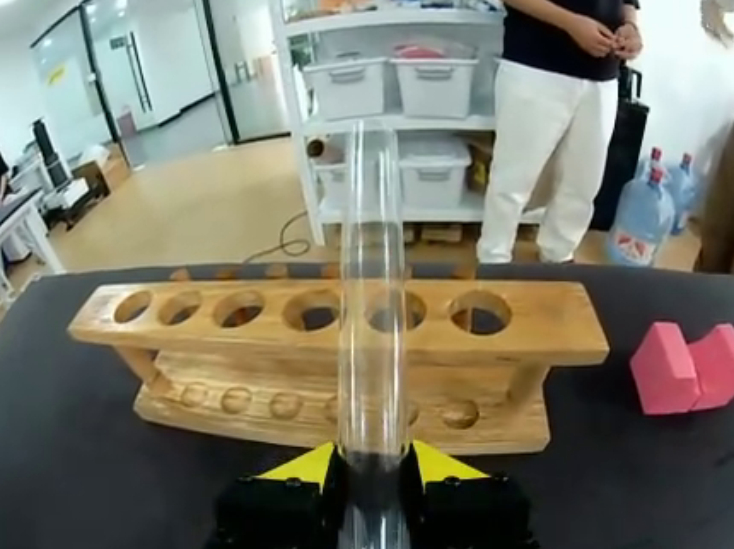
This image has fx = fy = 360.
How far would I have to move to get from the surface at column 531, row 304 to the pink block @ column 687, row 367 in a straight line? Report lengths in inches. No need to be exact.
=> Measured in 3D, the distance from the surface at column 531, row 304 to the pink block @ column 687, row 367 is 5 inches.
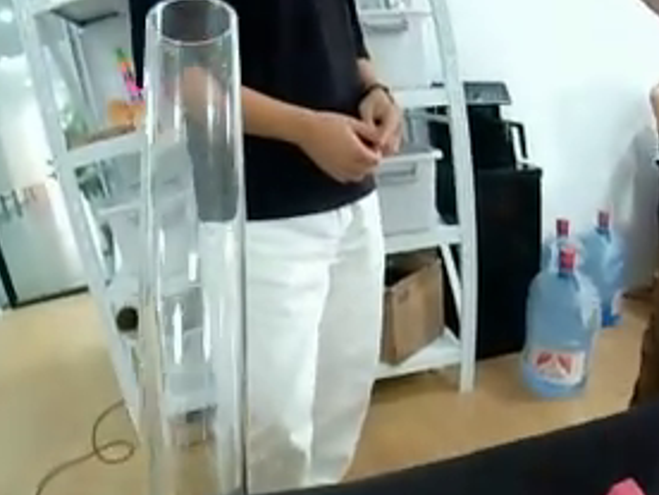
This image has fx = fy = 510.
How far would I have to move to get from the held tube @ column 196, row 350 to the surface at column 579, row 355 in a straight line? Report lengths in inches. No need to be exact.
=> Measured in 3D, the distance from the held tube @ column 196, row 350 to the surface at column 579, row 355 is 68 inches.
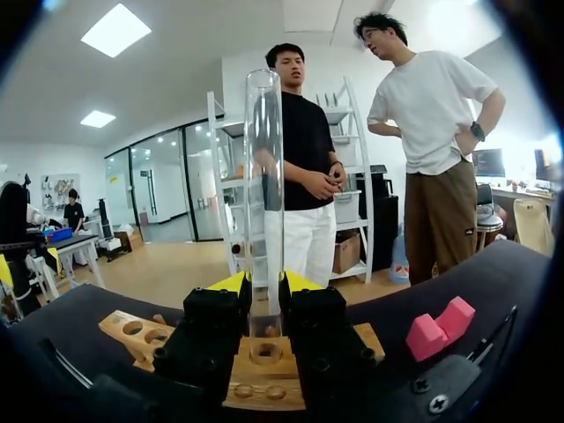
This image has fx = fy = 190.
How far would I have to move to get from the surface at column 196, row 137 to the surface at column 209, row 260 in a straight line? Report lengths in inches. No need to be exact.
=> Measured in 3D, the distance from the surface at column 196, row 137 to the surface at column 209, row 260 is 88 inches.
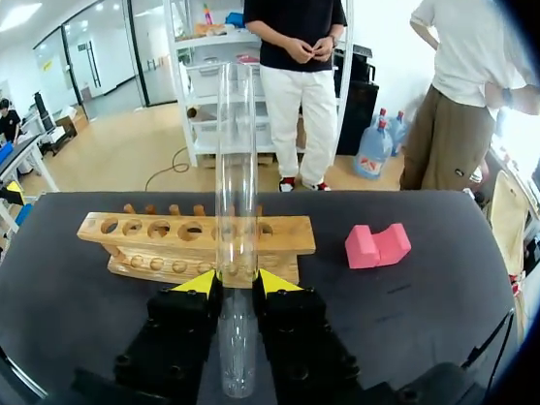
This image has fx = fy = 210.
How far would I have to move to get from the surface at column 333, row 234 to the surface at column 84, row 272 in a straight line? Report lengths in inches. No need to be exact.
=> Measured in 3D, the distance from the surface at column 333, row 234 to the surface at column 84, row 272 is 14 inches.
